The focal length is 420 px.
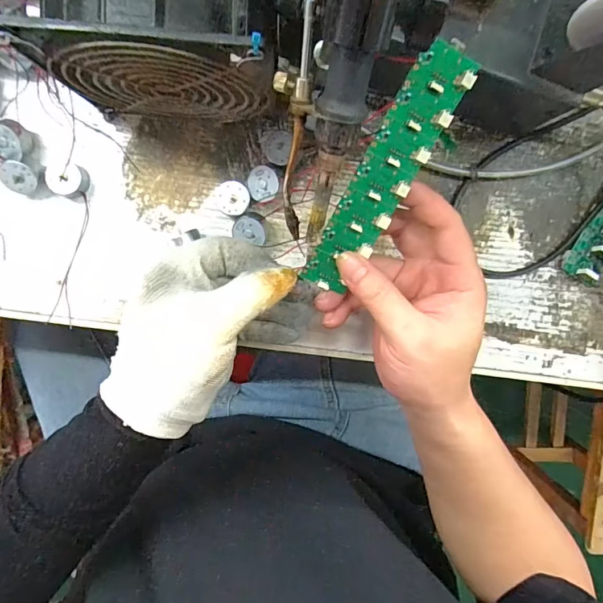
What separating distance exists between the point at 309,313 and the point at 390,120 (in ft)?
0.385

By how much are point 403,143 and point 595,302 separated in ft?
0.722

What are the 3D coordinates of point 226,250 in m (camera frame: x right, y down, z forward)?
(-0.044, -0.030, 0.248)

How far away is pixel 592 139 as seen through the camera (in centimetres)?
31.4

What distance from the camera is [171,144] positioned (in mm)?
300

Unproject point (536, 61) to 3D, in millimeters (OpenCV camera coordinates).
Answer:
(131, -134, 236)

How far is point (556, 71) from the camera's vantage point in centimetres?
23.7

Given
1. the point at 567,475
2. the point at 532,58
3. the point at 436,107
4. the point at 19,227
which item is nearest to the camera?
the point at 436,107

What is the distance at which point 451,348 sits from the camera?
23.4 centimetres

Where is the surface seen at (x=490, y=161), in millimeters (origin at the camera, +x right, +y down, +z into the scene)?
(139, -103, 310)

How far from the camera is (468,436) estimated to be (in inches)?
10.60

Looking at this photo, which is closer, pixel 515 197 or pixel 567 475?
pixel 515 197

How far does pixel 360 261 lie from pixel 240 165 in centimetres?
12.6

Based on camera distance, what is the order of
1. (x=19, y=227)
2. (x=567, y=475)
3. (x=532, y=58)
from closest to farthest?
(x=532, y=58) < (x=19, y=227) < (x=567, y=475)

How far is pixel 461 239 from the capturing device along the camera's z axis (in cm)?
23.7

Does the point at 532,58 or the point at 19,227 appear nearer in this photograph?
the point at 532,58

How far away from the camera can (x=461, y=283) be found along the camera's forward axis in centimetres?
24.1

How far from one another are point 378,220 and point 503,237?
13.5cm

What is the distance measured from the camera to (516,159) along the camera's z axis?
31.3 centimetres

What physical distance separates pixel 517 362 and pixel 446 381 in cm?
12.4

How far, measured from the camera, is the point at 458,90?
0.212m

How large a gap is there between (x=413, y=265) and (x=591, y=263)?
0.513 feet

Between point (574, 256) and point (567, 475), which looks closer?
point (574, 256)
